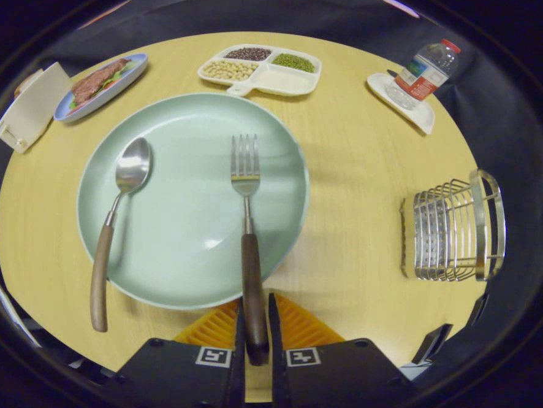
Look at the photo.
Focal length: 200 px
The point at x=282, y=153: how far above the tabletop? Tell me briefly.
Its height is 1.6 centimeters.
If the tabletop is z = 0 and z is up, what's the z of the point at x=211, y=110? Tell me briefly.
Its height is 1.5 centimeters.
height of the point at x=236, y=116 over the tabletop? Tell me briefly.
Its height is 1.5 centimeters.
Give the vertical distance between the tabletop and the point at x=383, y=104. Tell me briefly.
It's 0.0 centimeters up.
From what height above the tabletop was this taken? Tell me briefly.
It's 16.2 centimeters up.
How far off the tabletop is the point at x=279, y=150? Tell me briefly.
It's 1.5 centimeters up.
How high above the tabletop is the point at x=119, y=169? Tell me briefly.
It's 1.7 centimeters up.
